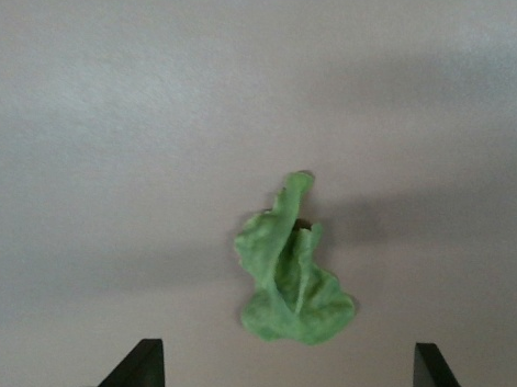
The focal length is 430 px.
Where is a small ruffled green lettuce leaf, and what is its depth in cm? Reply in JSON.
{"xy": [299, 303], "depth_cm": 26.3}
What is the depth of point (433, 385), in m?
0.125
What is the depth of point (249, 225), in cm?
27.8
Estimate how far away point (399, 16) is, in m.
0.260
